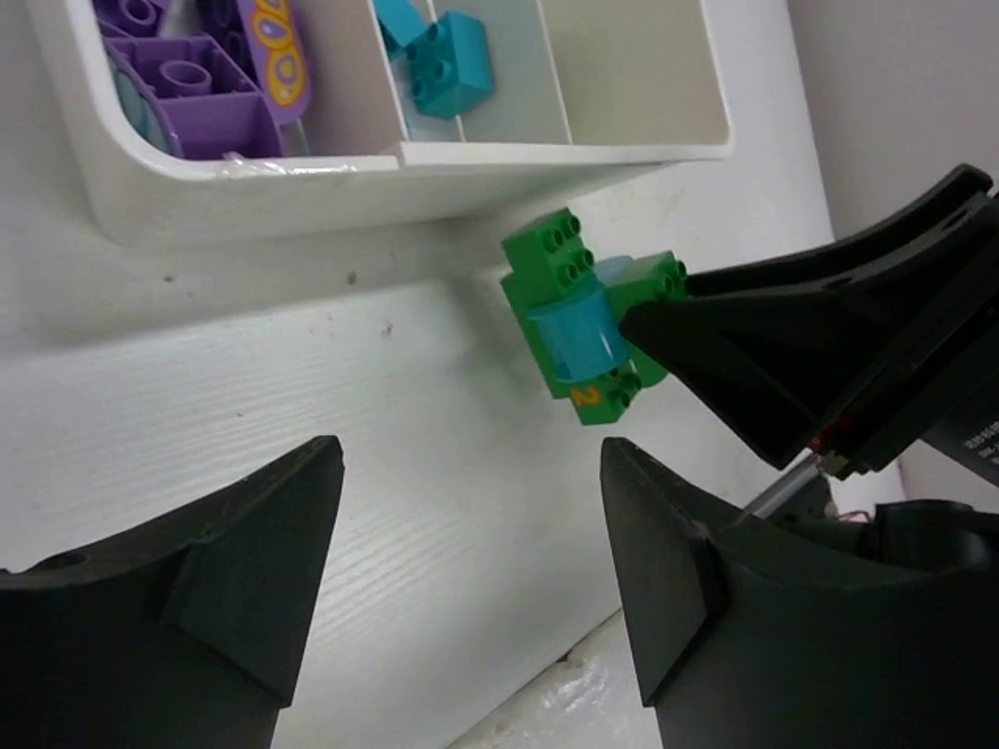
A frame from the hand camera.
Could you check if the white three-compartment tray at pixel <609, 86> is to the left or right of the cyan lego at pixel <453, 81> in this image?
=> Right.
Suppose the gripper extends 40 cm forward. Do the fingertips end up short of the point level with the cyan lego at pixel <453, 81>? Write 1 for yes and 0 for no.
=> 0
